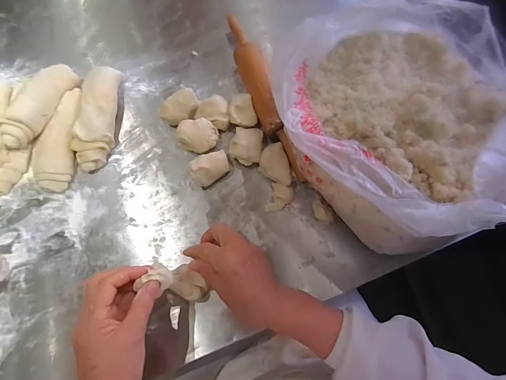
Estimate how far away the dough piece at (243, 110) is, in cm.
49.8
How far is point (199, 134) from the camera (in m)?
0.46
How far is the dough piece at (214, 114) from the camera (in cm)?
49.7
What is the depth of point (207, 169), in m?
0.44
